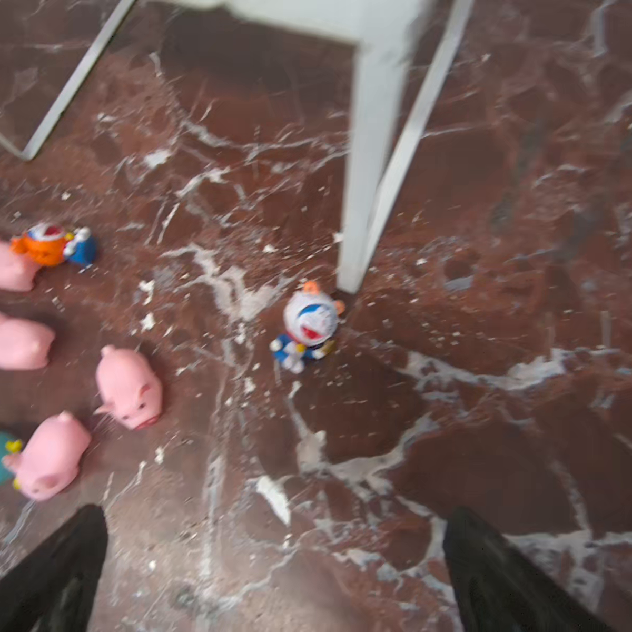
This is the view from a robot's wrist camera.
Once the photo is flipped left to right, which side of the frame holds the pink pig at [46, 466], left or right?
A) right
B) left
A) right
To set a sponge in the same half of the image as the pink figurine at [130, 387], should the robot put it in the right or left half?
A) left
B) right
A) left
